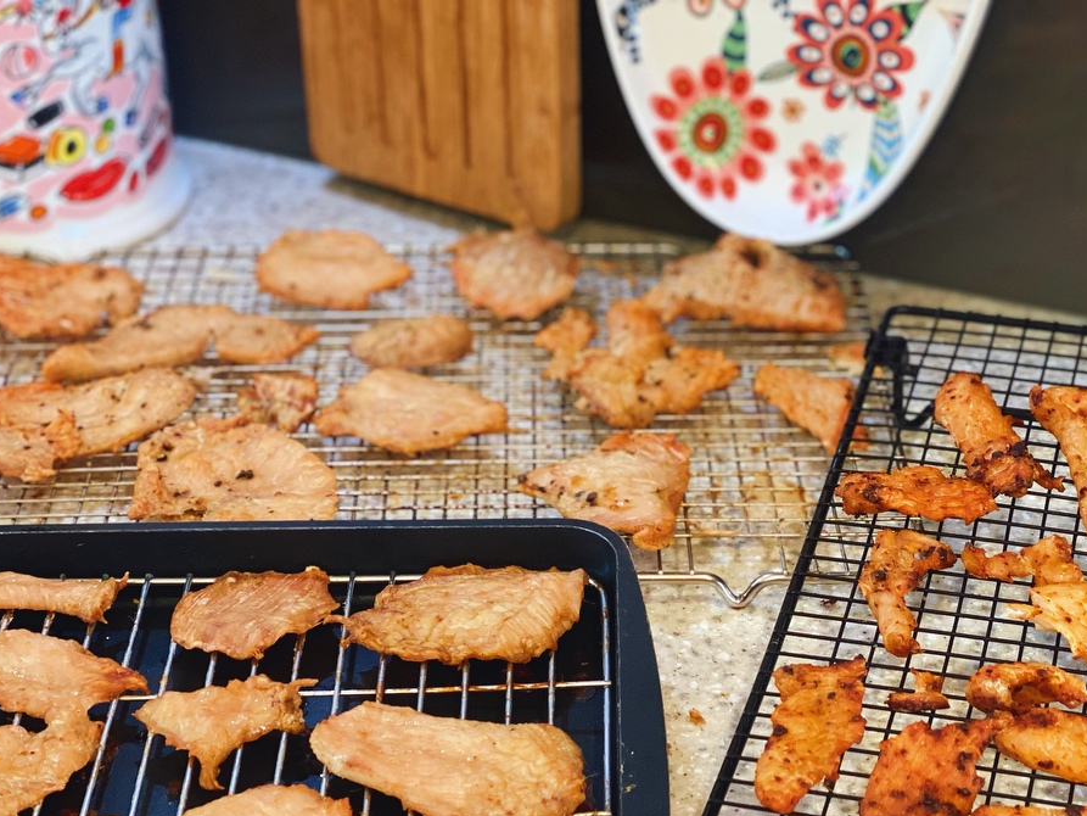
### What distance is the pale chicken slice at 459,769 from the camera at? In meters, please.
0.693 m

